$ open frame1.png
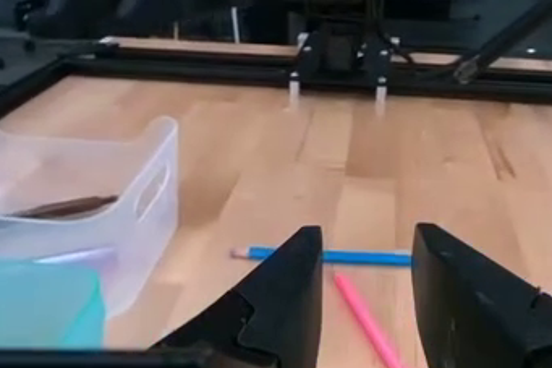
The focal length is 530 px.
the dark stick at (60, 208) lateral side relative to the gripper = Left.
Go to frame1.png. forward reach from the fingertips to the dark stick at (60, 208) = 27 cm.
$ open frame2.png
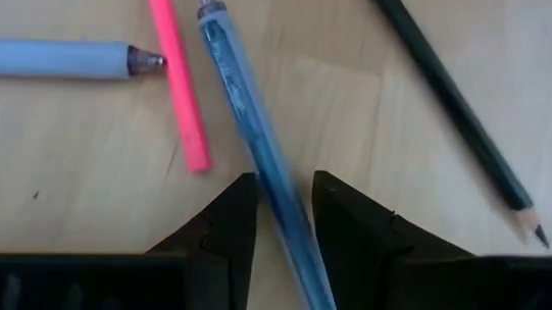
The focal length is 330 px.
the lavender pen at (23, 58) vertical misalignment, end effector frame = Up 4 cm.
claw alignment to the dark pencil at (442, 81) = Right 6 cm and up 3 cm.
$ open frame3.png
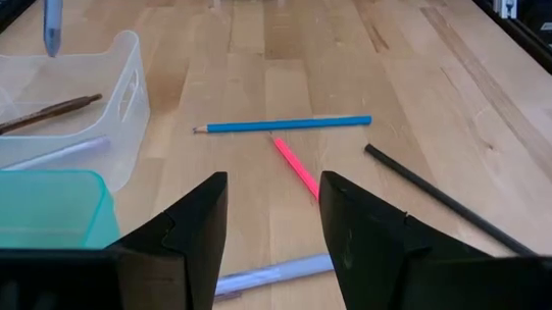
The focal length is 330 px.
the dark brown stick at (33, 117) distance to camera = 33 cm.
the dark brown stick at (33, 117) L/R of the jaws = Left.
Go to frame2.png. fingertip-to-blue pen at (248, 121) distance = 3 cm.
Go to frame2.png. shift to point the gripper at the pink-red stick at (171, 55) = Left 3 cm and up 4 cm.
